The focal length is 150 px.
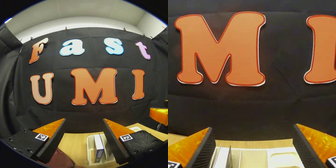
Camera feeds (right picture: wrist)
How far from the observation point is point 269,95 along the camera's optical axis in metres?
0.195

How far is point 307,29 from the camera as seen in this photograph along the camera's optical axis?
16.5cm

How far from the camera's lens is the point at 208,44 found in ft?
0.576

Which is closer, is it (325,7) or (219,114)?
(325,7)

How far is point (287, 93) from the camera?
7.62 inches

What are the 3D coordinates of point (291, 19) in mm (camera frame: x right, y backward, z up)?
(48, -163, 85)

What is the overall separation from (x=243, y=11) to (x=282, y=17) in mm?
48

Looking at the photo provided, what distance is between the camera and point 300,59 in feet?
0.581

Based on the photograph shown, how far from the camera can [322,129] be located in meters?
0.222

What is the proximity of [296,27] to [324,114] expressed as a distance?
146mm

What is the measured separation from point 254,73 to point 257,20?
2.83 inches

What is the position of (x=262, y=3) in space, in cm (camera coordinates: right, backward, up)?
(1.4, -16.0, 10.7)

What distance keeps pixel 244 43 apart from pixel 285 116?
12.7 cm

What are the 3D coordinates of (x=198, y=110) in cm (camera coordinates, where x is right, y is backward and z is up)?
(-7.9, -21.5, -4.5)

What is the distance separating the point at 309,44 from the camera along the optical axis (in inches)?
6.72

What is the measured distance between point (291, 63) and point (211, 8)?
12.6cm

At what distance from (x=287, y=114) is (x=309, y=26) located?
136 millimetres

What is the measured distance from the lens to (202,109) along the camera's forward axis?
0.702 feet

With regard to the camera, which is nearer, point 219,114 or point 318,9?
point 318,9

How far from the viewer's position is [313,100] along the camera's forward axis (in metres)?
0.198
